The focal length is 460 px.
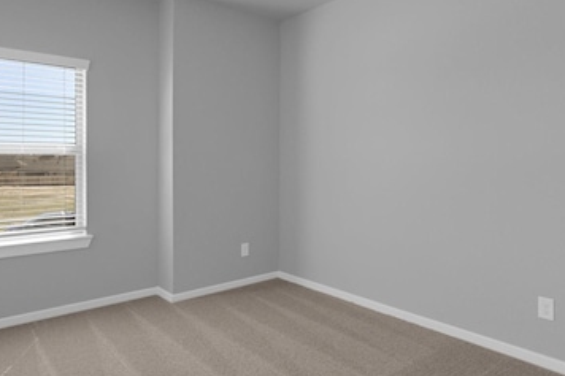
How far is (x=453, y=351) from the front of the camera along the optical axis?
290cm

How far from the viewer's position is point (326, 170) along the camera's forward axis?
4.08 meters

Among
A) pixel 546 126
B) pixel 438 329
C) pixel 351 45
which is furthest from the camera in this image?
pixel 351 45

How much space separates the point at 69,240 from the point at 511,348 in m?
3.18

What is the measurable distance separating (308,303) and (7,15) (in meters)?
3.12

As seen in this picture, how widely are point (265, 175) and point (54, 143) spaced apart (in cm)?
187

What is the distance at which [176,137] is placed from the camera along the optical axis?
384 cm

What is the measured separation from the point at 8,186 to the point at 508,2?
11.8 ft

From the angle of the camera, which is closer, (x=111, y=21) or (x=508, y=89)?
(x=508, y=89)

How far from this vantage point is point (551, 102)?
262cm

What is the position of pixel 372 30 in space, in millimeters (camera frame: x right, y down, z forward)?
(714, -1251, 3625)

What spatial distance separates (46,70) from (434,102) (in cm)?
286

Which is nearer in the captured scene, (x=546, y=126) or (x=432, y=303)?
(x=546, y=126)

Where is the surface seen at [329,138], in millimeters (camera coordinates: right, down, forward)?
(413, -435, 4031)

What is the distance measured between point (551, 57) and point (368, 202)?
5.34 feet

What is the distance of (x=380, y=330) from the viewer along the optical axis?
3239 millimetres

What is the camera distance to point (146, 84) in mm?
3915

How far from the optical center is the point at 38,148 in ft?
11.3

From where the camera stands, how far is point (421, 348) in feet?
9.68

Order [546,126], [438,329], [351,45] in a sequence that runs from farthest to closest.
[351,45] > [438,329] > [546,126]

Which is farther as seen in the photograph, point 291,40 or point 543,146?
point 291,40

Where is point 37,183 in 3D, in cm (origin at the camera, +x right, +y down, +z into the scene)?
(-185, -4, 347)

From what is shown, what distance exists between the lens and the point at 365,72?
3687 mm
